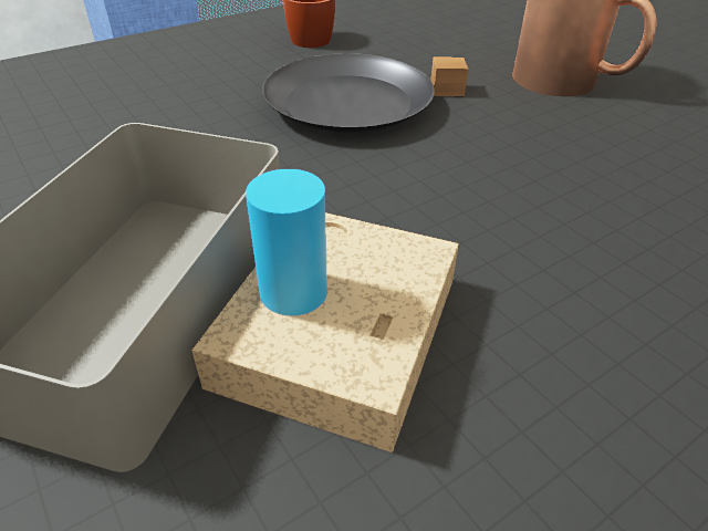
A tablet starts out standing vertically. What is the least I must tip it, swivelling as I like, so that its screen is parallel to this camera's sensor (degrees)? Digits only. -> 41
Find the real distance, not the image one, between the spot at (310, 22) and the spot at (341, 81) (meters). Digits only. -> 0.107
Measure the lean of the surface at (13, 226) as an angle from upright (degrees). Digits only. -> 0
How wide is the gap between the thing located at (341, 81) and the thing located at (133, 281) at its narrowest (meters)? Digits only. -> 0.118
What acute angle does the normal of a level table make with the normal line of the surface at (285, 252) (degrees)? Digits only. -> 90
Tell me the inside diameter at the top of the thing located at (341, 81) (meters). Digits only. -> 0.163
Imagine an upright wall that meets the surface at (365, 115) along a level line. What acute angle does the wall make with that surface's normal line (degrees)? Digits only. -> 0
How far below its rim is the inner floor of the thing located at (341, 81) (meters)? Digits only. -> 0.016
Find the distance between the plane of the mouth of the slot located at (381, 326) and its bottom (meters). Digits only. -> 0.005
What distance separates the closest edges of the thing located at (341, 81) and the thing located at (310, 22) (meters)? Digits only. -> 0.068
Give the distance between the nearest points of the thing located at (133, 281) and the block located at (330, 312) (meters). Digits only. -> 0.007
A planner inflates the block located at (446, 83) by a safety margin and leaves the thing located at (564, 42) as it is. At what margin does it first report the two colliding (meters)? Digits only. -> 0.062
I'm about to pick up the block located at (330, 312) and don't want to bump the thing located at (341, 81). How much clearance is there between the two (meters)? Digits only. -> 0.137
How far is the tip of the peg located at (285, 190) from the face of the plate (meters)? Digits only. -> 0.068
